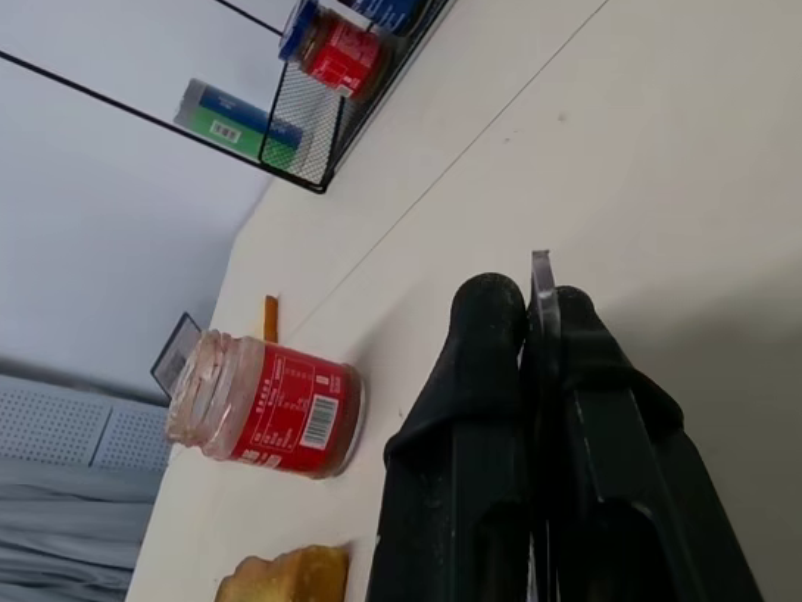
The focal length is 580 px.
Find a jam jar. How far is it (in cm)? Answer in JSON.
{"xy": [258, 404], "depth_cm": 25.8}
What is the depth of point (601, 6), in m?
0.23
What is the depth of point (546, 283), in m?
0.09
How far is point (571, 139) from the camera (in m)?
0.21
